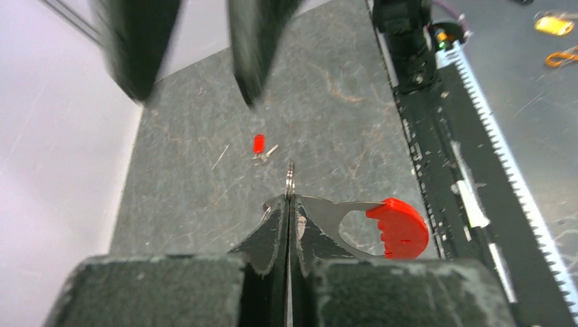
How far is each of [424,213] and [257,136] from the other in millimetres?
371

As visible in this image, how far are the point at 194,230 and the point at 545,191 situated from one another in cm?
59.1

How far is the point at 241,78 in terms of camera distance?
0.077 m

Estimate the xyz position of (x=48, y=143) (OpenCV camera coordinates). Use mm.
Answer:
(-561, -48, 666)

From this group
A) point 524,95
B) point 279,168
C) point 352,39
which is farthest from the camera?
point 352,39

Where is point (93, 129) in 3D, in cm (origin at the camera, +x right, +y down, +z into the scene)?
(-52.9, -9.3, 77.0)

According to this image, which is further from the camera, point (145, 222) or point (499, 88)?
point (145, 222)

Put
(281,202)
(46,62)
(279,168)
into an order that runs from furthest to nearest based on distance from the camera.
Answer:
(46,62)
(279,168)
(281,202)

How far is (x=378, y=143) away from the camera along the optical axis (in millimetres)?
517

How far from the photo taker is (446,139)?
0.468 metres

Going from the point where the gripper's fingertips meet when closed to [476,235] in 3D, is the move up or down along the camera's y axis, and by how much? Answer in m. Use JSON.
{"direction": "down", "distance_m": 0.078}

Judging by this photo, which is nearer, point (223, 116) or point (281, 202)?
point (281, 202)

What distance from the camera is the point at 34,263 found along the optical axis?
59.0 cm

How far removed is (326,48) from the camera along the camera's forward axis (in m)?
0.677

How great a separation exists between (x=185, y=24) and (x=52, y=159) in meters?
0.485

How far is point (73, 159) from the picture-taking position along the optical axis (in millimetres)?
707

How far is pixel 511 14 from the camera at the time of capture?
51.4 cm

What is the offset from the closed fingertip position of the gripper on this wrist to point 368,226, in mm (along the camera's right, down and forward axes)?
(120, 80, 315)

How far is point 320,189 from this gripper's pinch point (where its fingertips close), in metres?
0.383

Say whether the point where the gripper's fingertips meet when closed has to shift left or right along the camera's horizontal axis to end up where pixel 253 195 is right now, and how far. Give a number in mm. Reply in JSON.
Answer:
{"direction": "left", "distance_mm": 78}

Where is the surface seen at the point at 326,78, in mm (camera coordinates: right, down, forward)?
(72, -186, 635)

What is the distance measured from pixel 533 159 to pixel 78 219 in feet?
2.926

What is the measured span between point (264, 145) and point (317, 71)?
0.675ft

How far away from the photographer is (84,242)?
68.4cm

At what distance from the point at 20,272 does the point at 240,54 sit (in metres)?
0.753

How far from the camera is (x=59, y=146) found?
68.6 centimetres
